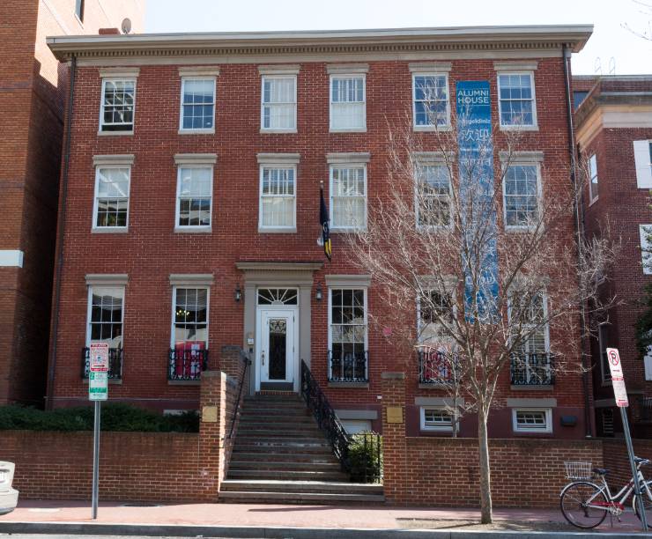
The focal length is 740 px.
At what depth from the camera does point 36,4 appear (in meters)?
22.4

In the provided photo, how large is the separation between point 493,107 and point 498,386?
8.06 meters

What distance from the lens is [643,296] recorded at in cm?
2197

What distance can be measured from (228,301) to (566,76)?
1188cm

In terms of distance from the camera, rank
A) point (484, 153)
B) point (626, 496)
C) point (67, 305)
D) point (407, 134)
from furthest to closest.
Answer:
point (67, 305)
point (407, 134)
point (484, 153)
point (626, 496)

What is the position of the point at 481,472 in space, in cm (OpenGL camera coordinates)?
(270, -352, -1291)

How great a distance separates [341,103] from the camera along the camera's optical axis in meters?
22.1

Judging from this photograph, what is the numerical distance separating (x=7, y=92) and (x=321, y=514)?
15.9 meters

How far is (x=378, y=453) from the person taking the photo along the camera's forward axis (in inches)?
615

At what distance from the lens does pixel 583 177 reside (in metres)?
16.6

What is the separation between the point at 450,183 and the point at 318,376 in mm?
8176

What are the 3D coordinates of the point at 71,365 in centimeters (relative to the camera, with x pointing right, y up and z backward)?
(-717, -270, -2098)

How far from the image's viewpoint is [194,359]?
2077cm

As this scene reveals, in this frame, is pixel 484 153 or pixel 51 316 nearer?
pixel 484 153

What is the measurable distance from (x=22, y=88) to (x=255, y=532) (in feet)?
52.6

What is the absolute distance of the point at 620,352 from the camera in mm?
23688

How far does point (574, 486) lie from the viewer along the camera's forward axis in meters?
12.7

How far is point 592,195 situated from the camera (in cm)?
2631

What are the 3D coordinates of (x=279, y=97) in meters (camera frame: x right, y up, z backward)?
(-1.39, 5.17, -22.34)

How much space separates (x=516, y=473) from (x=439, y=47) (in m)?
12.9

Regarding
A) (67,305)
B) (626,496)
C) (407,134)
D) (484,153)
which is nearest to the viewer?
(626,496)

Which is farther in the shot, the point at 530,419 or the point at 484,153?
the point at 530,419

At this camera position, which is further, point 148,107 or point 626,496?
point 148,107
